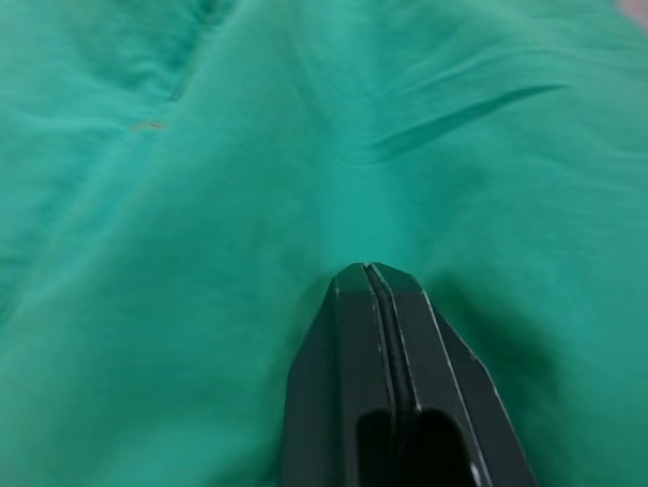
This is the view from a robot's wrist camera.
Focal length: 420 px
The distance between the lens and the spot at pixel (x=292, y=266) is 8.8 cm.
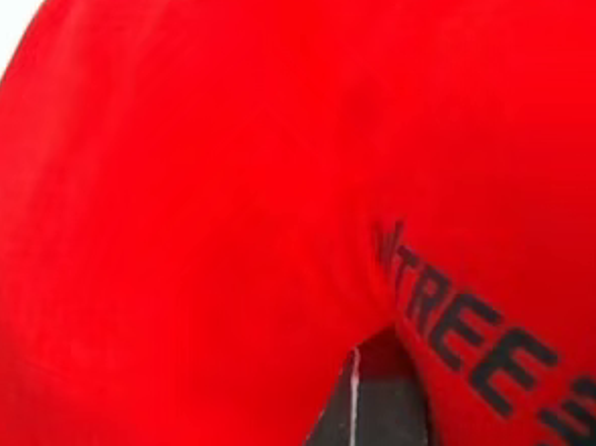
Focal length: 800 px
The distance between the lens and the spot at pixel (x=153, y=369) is 11.4 cm.
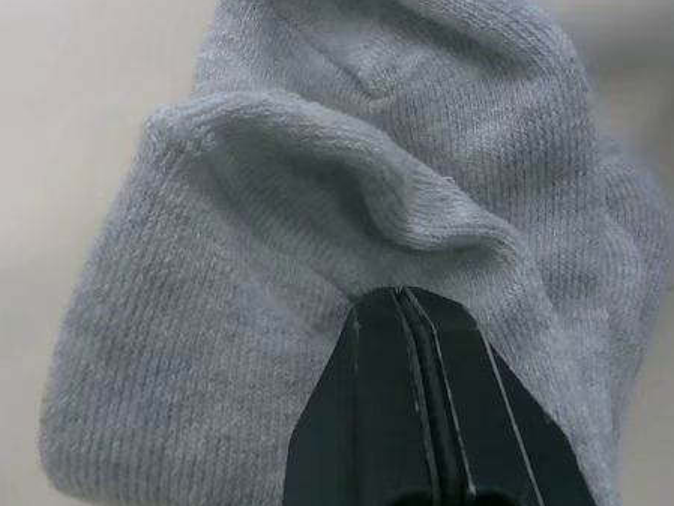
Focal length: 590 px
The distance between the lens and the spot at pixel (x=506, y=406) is 6.5 cm.
